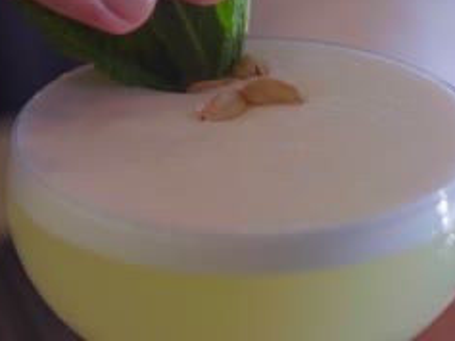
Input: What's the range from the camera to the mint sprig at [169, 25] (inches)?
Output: 14.1 in.
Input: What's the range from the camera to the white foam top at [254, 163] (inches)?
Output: 12.8 in.
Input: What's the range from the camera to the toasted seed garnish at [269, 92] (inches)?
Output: 13.8 in.
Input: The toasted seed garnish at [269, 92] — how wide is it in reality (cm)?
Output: 0.5 cm.
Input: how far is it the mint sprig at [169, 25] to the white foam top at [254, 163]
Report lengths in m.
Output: 0.046 m.
